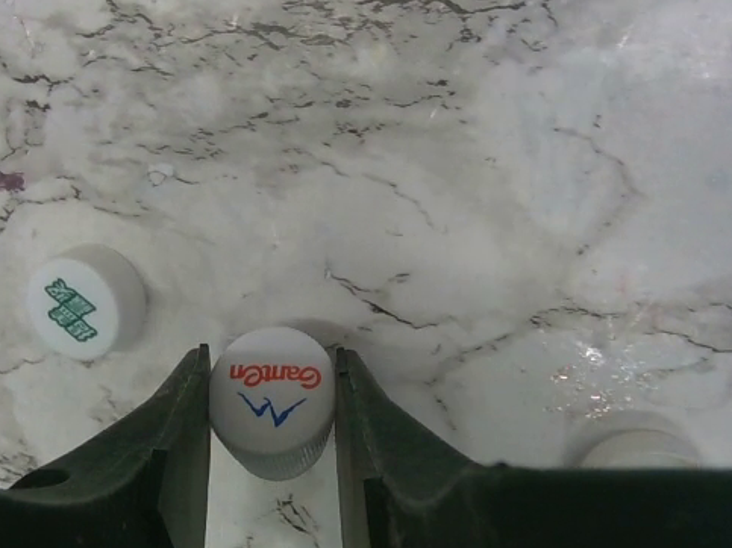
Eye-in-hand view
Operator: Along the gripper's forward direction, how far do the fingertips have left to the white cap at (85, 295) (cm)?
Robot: 1.7 centimetres
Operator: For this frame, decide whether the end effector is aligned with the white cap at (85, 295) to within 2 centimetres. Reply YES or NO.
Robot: NO
